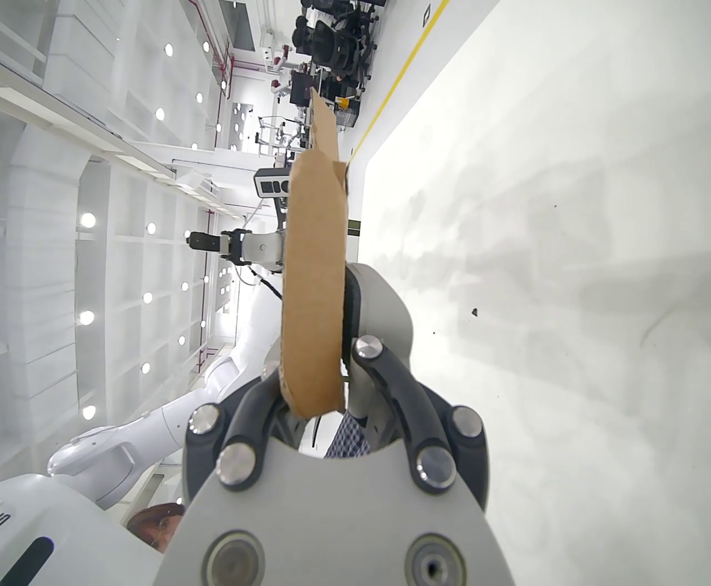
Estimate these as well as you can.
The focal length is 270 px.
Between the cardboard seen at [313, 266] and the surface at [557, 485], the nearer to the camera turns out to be the cardboard seen at [313, 266].
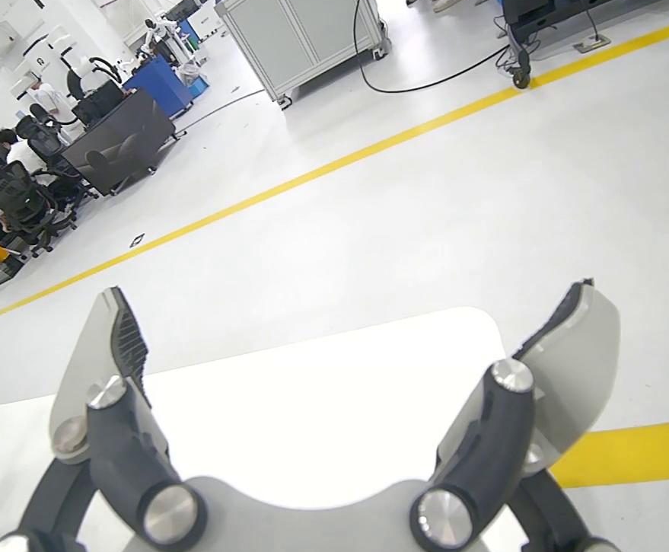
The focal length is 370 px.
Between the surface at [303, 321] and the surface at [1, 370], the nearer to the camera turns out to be the surface at [303, 321].
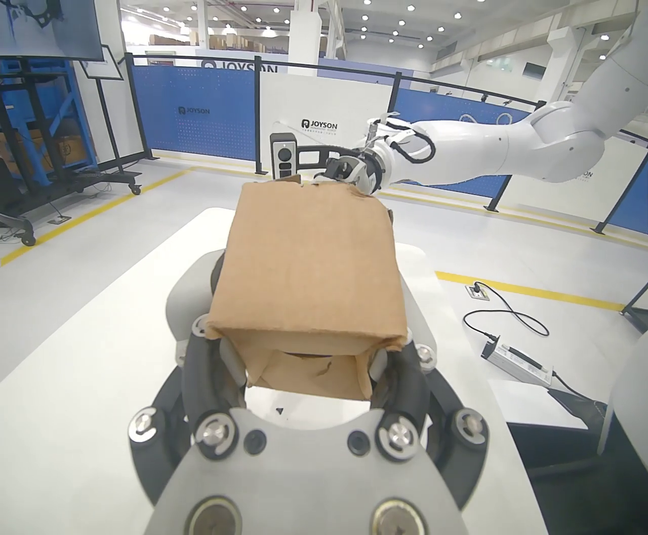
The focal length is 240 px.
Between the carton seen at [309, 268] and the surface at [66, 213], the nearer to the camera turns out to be the carton seen at [309, 268].
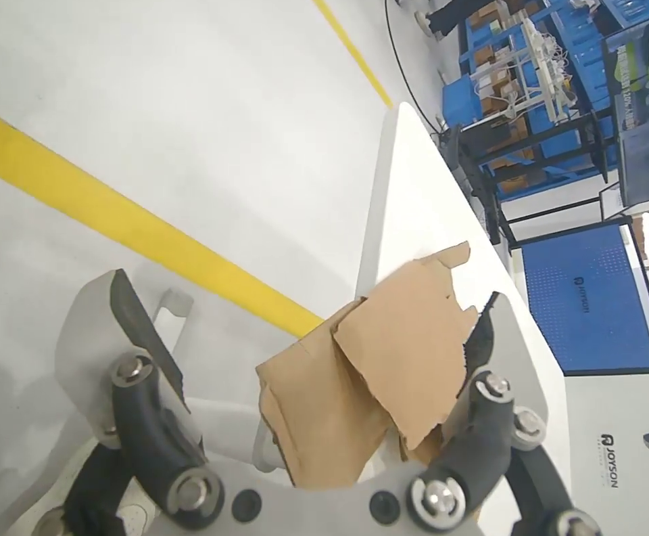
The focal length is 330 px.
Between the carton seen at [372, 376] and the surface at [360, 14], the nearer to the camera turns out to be the carton seen at [372, 376].
